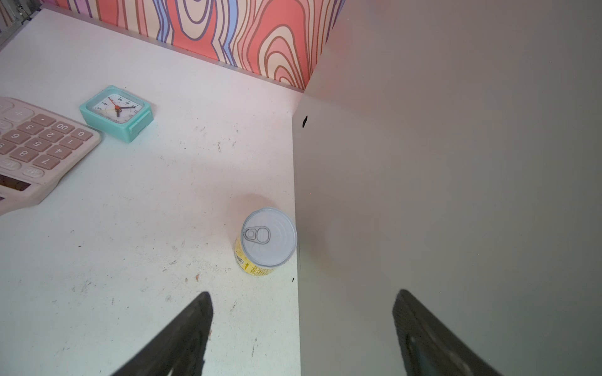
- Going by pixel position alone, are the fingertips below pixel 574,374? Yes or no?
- no
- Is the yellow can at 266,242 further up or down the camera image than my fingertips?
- up
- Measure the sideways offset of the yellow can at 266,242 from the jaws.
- left: 4.3 centimeters
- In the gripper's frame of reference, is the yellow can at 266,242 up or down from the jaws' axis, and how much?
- down: 9.3 centimeters
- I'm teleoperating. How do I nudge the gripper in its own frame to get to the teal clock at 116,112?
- left: 26.3 centimeters; up: 3.9 centimeters; forward: 25.3 centimeters
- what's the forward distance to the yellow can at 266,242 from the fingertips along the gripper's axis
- 14.7 centimeters
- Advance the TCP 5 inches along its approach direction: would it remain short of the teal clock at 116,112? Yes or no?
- yes
